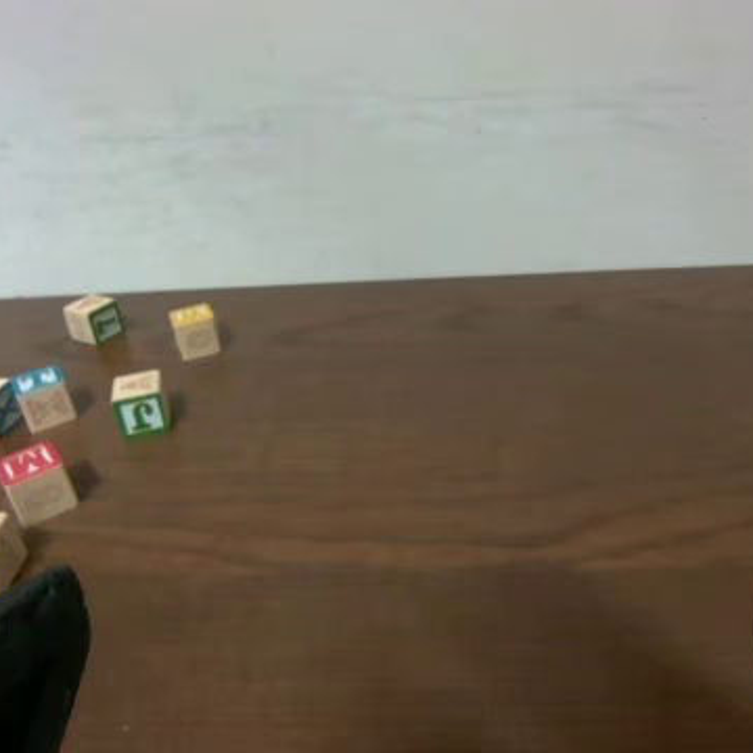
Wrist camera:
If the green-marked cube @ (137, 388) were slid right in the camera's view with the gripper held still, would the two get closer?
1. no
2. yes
2. yes
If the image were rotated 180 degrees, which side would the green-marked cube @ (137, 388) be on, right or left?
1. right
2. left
1. right
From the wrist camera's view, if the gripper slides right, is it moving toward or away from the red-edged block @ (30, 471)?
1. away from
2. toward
1. away from
